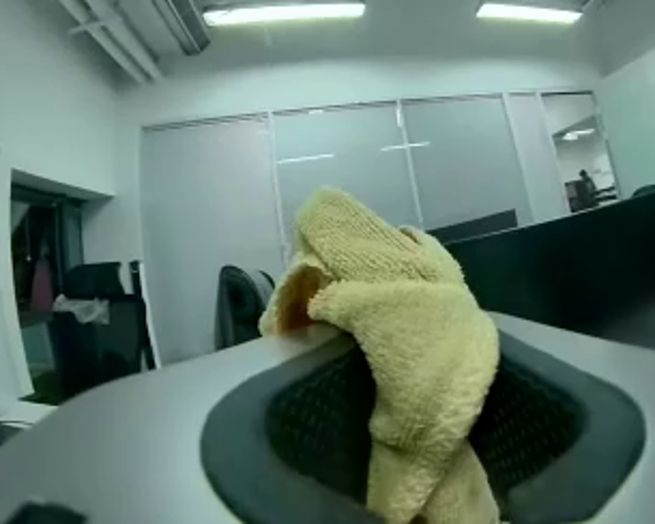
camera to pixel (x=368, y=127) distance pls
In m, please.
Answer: Approx. 2.68 m.
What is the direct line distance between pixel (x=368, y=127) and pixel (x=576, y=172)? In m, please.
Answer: Approx. 2.39 m.
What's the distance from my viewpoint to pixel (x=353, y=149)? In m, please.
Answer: Approx. 2.69 m.
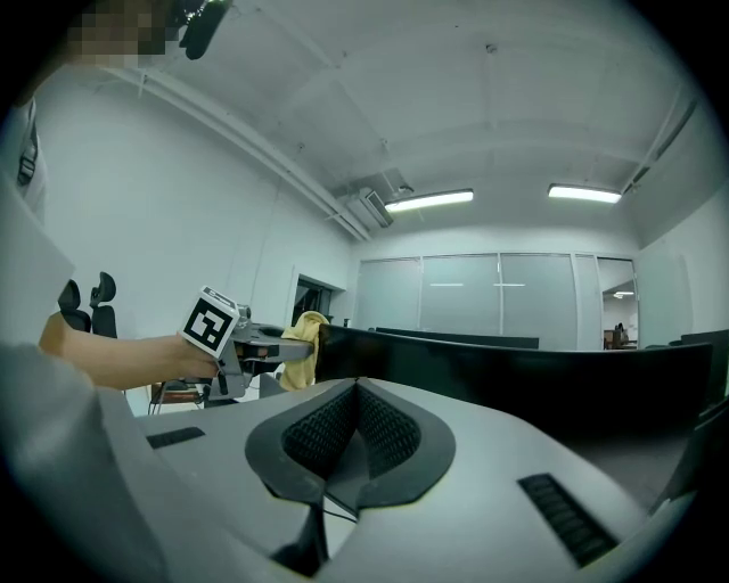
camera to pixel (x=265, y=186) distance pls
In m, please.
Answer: Approx. 1.83 m.
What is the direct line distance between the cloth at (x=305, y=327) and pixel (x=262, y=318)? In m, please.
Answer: Approx. 1.99 m.
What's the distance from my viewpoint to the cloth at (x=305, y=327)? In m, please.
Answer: Approx. 0.29 m.
